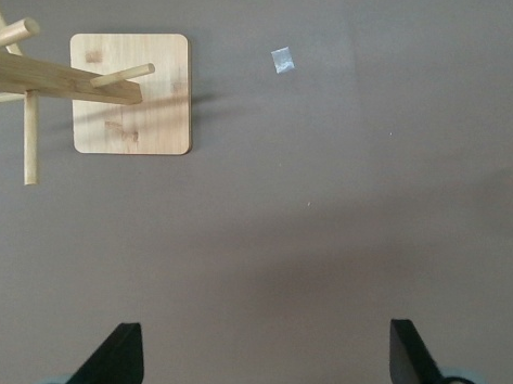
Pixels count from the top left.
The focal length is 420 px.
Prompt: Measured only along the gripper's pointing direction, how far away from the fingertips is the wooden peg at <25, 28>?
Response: approx. 83 mm

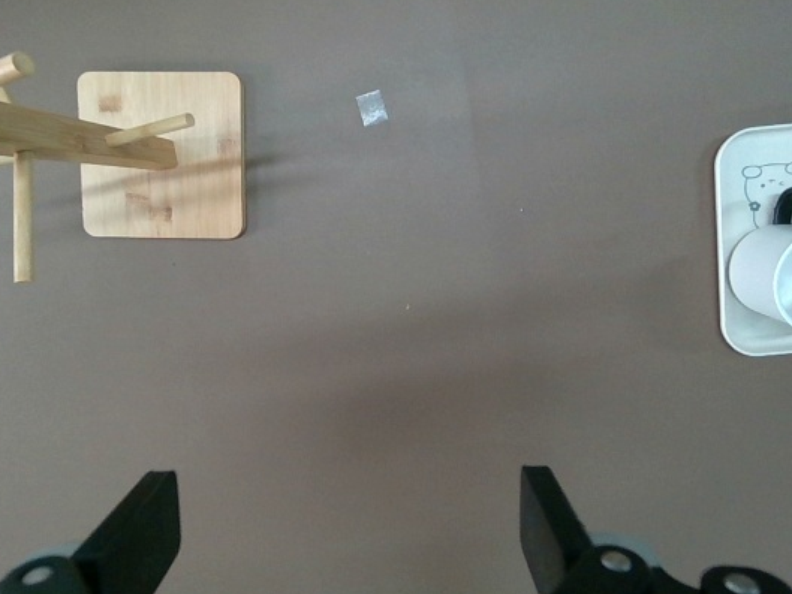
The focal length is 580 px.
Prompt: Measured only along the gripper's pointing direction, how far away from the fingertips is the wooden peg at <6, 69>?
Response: approx. 84 mm

